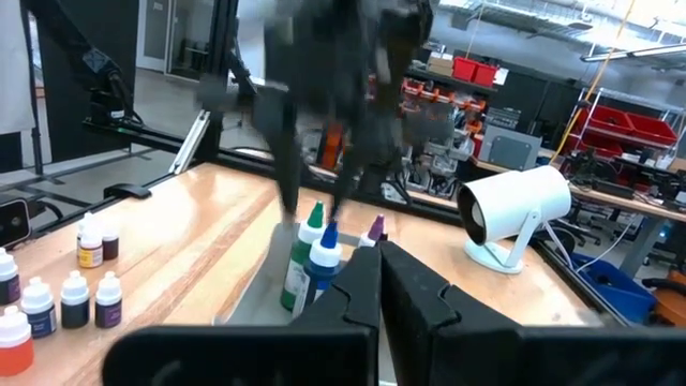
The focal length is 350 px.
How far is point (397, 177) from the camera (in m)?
0.771
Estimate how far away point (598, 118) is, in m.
3.634
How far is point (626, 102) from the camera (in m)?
3.952
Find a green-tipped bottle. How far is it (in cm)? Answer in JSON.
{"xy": [311, 231], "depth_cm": 33.3}
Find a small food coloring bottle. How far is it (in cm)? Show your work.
Position in the image: (108, 295)
Endpoints: (108, 271), (108, 327)
Apparent size = 327 − 271 = 56 px
Actual size ≈ 4.8 cm
Distance = focal length × actual size / apparent size = 350 × 4.8 / 56 = 30.0 cm
